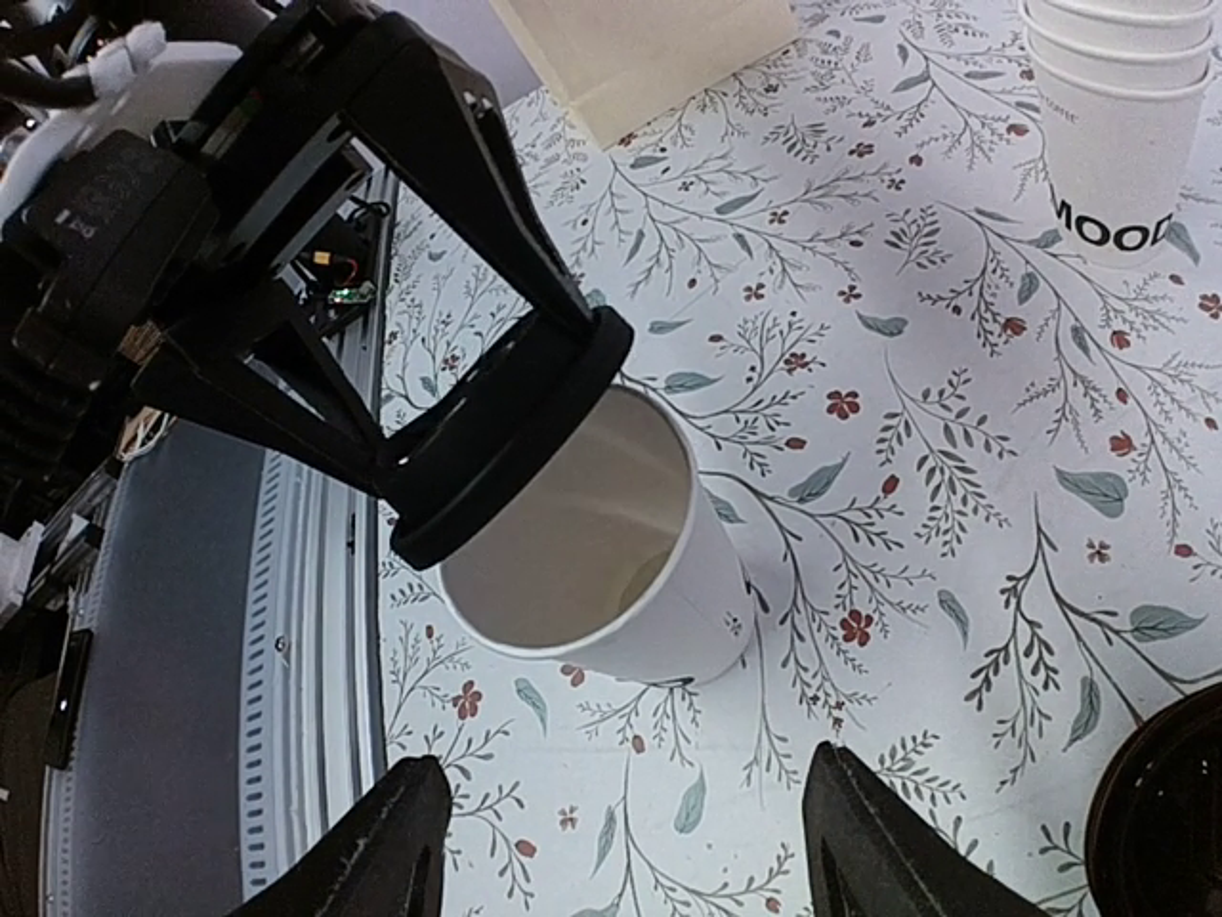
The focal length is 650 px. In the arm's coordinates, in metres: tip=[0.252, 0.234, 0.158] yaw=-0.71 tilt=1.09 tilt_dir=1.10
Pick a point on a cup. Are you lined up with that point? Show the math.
Cup: pixel (1117, 144)
Where the gripper would land, going straight down: (800, 805)
Error right in the image ≈ 0.196 m
Error up in the image ≈ 0.198 m
Image right, in the arm's axes = (cos(yaw), sin(yaw)) = (cos(-0.71), sin(-0.71)) = (0.758, -0.652)
Image up, in the arm's axes = (-sin(yaw), cos(yaw)) = (0.652, 0.758)
Move = error right × image right + error up × image up = 0.196 × (0.758, -0.652) + 0.198 × (0.652, 0.758) = (0.278, 0.022) m
Target = tip + move = (0.252, 0.234) + (0.278, 0.022) = (0.530, 0.256) m
Distance to move = √(0.278² + 0.022²) = 0.279 m
Lined up (within 0.02 m)? 0.279 ≥ 0.02, so no
